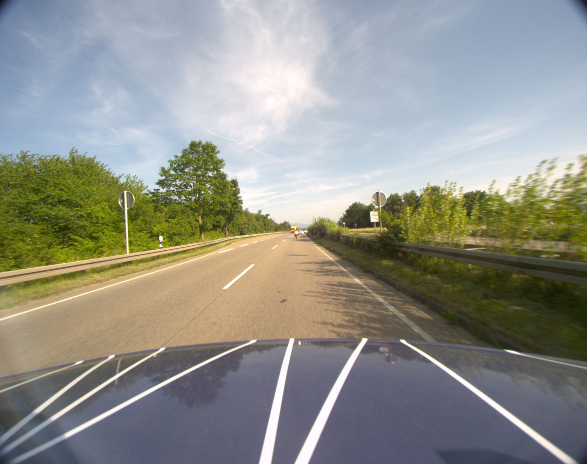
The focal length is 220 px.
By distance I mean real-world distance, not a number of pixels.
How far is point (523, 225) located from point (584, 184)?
0.81 metres

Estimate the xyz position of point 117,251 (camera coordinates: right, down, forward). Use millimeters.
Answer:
(-9795, 1076, 11958)

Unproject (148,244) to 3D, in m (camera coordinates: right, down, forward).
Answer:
(-10.16, 0.89, 15.00)

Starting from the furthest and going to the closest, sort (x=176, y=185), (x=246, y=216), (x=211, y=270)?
1. (x=246, y=216)
2. (x=176, y=185)
3. (x=211, y=270)

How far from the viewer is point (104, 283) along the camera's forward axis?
7.11 meters

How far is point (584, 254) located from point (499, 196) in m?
1.39

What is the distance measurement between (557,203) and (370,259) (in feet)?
20.7

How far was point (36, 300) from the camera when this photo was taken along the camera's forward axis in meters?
5.32

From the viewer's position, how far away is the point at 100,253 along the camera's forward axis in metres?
10.6

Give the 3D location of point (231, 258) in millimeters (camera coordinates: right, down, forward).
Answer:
(-3893, 1635, 13540)

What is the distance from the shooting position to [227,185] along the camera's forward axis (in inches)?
865

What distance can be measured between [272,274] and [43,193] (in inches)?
1156

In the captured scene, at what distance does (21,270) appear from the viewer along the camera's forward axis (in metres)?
7.84

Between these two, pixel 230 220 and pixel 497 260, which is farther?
pixel 230 220

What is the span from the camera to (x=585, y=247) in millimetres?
3047

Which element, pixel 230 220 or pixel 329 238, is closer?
pixel 329 238

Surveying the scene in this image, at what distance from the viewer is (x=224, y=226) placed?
36707mm

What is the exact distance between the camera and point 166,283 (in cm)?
715

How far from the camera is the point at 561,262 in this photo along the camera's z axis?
133 inches

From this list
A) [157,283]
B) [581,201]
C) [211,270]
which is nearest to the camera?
[581,201]

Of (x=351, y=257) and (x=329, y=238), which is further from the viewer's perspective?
(x=329, y=238)

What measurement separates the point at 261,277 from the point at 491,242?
621cm

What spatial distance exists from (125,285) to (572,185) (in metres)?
10.6
